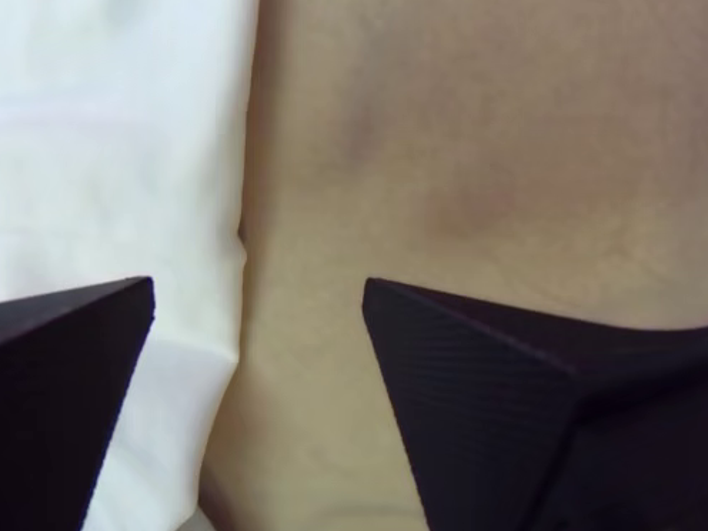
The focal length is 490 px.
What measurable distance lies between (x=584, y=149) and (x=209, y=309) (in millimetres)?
121

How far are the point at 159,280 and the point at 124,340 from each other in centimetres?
6.7

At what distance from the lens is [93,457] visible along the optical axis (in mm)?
76

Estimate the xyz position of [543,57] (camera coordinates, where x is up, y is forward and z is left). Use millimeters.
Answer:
(51, 113, -52)

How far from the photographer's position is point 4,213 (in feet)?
0.484

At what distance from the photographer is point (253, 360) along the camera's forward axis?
0.520 ft

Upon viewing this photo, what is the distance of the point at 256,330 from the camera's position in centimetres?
15.4

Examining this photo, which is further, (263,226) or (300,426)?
(300,426)

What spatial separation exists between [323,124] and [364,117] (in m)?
0.011

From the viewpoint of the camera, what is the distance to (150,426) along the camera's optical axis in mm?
177

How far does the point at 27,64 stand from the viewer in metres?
0.125

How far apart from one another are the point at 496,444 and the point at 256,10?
0.114 metres

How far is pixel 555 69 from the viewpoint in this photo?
4.49 inches

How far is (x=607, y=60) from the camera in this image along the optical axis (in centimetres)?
11.1

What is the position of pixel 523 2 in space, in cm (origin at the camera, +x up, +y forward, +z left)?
(6.4, 10.8, -4.7)

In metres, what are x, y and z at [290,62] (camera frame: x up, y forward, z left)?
(0.053, 0.120, 0.016)

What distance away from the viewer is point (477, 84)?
0.387 ft

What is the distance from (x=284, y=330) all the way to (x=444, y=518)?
87 millimetres

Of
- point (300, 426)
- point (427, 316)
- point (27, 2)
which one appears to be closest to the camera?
point (427, 316)

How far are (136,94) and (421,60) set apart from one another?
3.22 inches

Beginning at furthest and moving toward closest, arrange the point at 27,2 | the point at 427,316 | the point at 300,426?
the point at 300,426, the point at 27,2, the point at 427,316

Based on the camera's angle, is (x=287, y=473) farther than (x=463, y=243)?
Yes

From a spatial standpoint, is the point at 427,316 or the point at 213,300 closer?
the point at 427,316
